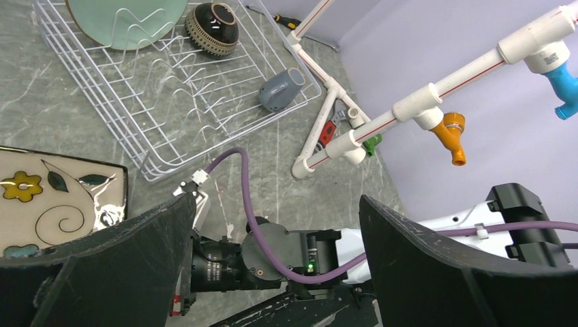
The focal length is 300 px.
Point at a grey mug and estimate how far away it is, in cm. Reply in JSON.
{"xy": [279, 90], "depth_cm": 58.7}
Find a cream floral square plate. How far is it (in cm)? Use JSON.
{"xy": [63, 199], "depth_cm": 33.8}
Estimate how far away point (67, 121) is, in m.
0.40
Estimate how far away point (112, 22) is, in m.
0.44
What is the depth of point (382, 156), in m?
0.93
